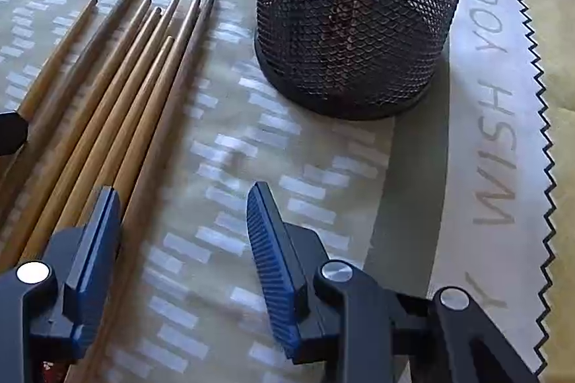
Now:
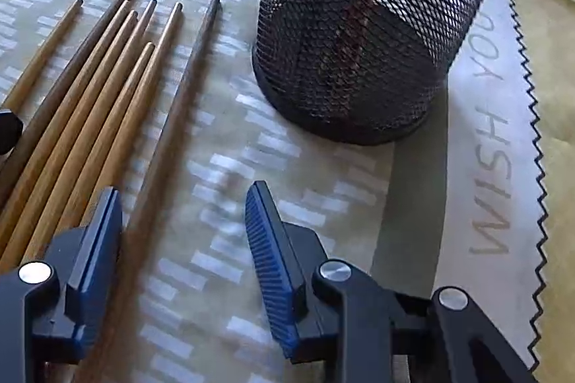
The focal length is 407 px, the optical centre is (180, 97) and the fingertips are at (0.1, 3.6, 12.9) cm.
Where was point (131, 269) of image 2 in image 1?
[139, 244]
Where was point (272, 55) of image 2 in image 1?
[271, 39]
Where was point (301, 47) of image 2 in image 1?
[296, 30]
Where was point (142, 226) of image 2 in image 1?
[147, 208]
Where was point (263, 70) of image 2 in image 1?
[264, 54]
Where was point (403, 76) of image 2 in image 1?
[399, 52]
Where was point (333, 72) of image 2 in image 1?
[328, 52]
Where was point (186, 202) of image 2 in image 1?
[191, 181]
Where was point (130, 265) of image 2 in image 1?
[138, 240]
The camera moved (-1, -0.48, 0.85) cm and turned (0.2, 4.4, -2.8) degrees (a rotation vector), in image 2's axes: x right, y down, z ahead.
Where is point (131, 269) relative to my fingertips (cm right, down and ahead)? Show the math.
Match in image 1: (139, 244)
Lens distortion: large, but it mostly cancels out here
With the camera's turn undone = (139, 244) rotated by (-0.2, -4.4, 2.8) degrees = (100, 244)
Parallax in x = 100 - 131 = -31 px
Pixels from centre = 100 - 180 = -80 px
Depth = (focal length · move right - pixels from centre · move ahead) / parallax = (407 · (-1) - (-80) · 0.85) / (-31) = (-407 - (-68)) / (-31) = -339 / (-31) = 10.9 cm
Right of the camera ≈ -1.4 cm
Down from the camera ≈ 4.9 cm
Offset = (right, down, depth) - fingertips = (-1.4, 4.9, 10.9) - (0.1, 3.6, 12.9) = (-1.5, 1.3, -2.0) cm
Between the fingers? yes
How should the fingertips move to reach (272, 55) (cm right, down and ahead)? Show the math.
Match in image 1: (271, 39)
Lens distortion: small
With the camera's turn undone = (271, 39) rotated by (-0.2, -4.4, 2.8) degrees = (241, 45)
Parallax in x = 241 - 272 = -31 px
Pixels from centre = 241 - 180 = 61 px
Depth = (focal length · move right - pixels from centre · move ahead) / parallax = (407 · (-1) - 61 · 0.85) / (-31) = (-407 - 51.85) / (-31) = -458.85 / (-31) = 14.8 cm
Right of the camera = (x - centre x) · depth / focal length = (272 - 180) · 14.8 / 407 = 3.3 cm
Down from the camera = (y - centre y) · depth / focal length = (55 - 97) · 14.8 / 407 = -1.5 cm
Offset = (right, down, depth) - fingertips = (3.3, -1.5, 14.8) - (0.1, 3.6, 12.9) = (3.2, -5.1, 1.9) cm
Between the fingers? no
